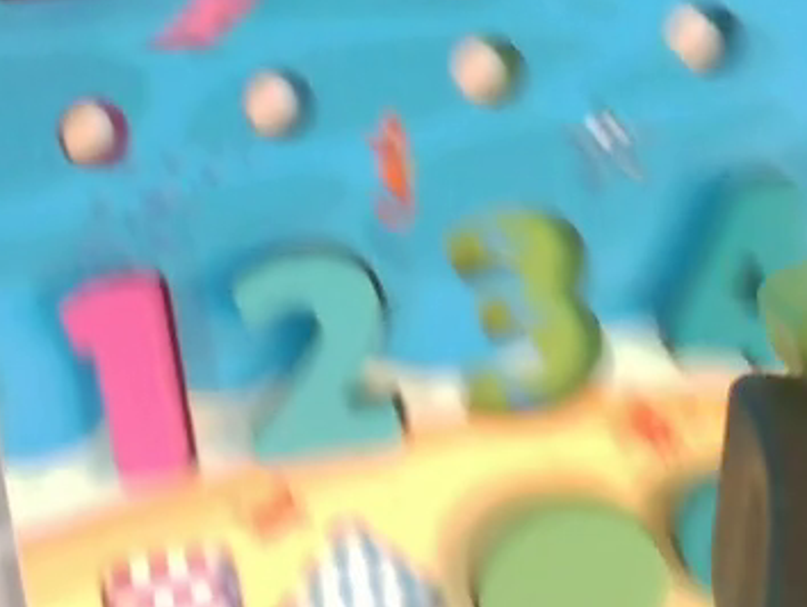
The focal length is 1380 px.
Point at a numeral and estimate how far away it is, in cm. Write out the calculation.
Location: (115, 316)
Edges: (107, 280), (156, 475)
Apparent size = √((156 − 107)² + (475 − 280)²) = 201 px
Actual size ≈ 3.5 cm
Distance from the camera = focal length × actual size ÷ apparent size = 1380 × 3.5 ÷ 201 = 24.0 cm
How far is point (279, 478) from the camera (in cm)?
24.9
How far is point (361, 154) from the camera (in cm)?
24.5
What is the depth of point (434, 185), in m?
0.246
